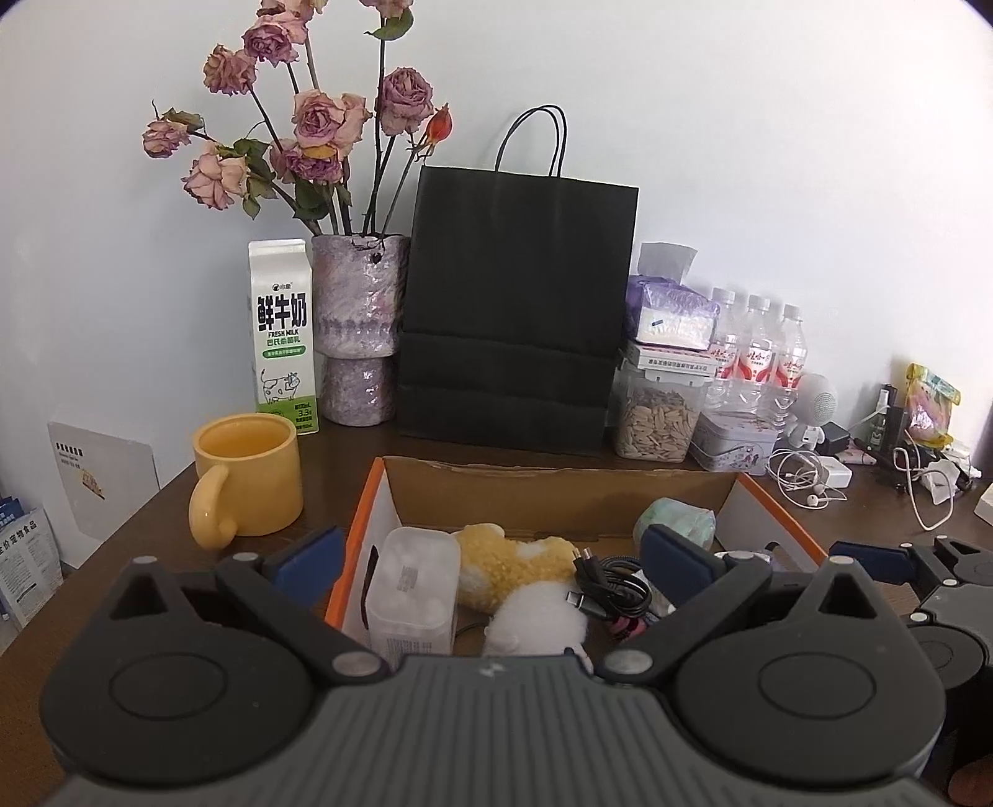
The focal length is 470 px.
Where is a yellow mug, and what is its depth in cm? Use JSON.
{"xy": [247, 478], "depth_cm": 32.3}
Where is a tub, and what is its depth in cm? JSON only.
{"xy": [412, 589], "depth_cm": 20.7}
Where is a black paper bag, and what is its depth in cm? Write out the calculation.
Location: (514, 310)
Edges: (409, 263), (625, 287)
Apparent size = sqrt((625 - 409)^2 + (287 - 263)^2) = 217 px
True size ≈ 24.5 cm
Depth = focal length * true size / apparent size = 470 * 24.5 / 217 = 53.1 cm
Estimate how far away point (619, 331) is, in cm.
50.6
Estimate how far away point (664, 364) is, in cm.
48.3
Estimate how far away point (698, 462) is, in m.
0.564
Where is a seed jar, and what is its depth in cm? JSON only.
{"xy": [657, 416], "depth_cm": 53.8}
